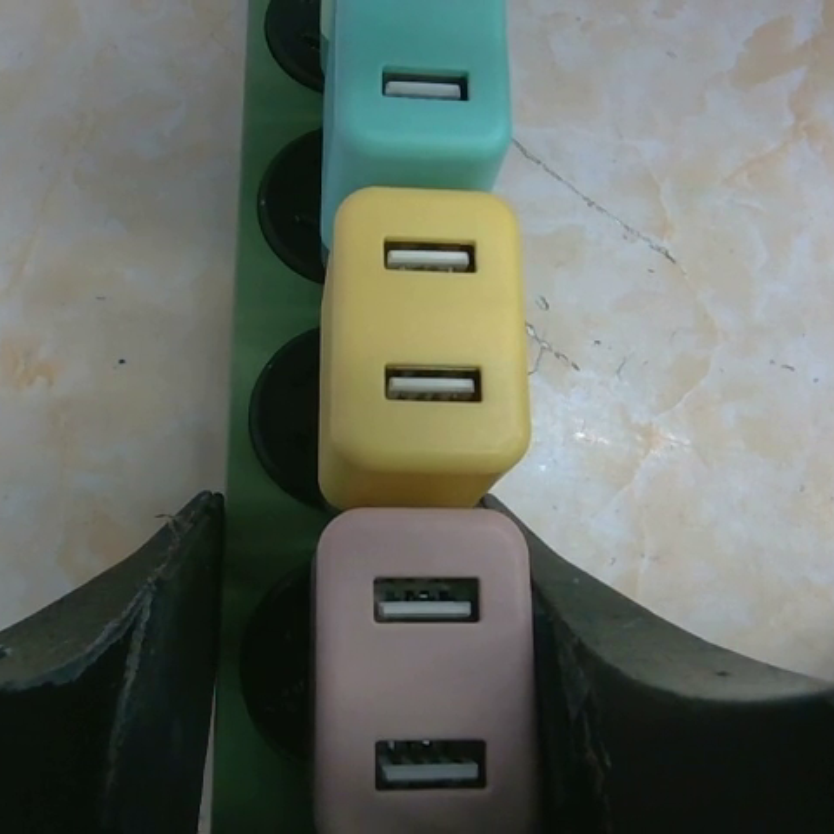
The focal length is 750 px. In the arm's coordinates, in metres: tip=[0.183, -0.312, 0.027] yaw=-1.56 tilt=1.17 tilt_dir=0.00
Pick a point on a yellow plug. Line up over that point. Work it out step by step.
Yellow plug: at (424, 381)
Spot straight below the gripper: (347, 514)
Offset right in the image ≈ 0.009 m
Offset up in the image ≈ 0.006 m
Image right, in the arm's axes = (cos(yaw), sin(yaw)) = (cos(-1.56), sin(-1.56)) = (0.011, -1.000)
Image up, in the arm's axes = (-sin(yaw), cos(yaw)) = (1.000, 0.011)
Move = offset right · image right + offset up · image up = 0.009 · (0.011, -1.000) + 0.006 · (1.000, 0.011) = (0.006, -0.009) m
New position = tip + move = (0.183, -0.312) + (0.006, -0.009) = (0.189, -0.321) m
Length of the move = √(0.006² + (-0.009)²) = 0.011 m
Already lined up (within 0.02 m)? 0.011 < 0.02, so yes
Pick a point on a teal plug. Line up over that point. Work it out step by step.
Teal plug: at (419, 51)
Spot straight below the gripper: (347, 514)
Offset right in the image ≈ 0.010 m
Offset up in the image ≈ 0.054 m
Image right, in the arm's axes = (cos(yaw), sin(yaw)) = (cos(-1.56), sin(-1.56)) = (0.011, -1.000)
Image up, in the arm's axes = (-sin(yaw), cos(yaw)) = (1.000, 0.011)
Move = offset right · image right + offset up · image up = 0.010 · (0.011, -1.000) + 0.054 · (1.000, 0.011) = (0.054, -0.009) m
New position = tip + move = (0.183, -0.312) + (0.054, -0.009) = (0.237, -0.321) m
Length of the move = √(0.054² + (-0.009)²) = 0.055 m
Already lined up (within 0.02 m)? 0.055 ≥ 0.02, so no
